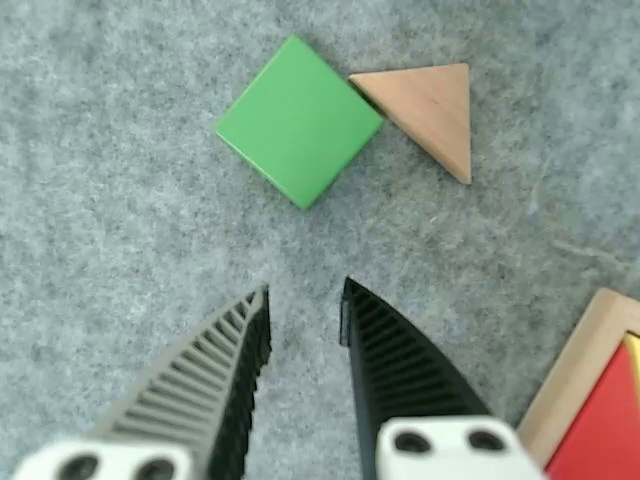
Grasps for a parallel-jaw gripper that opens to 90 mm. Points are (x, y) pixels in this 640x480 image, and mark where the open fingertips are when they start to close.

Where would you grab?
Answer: [[254, 206], [471, 35]]

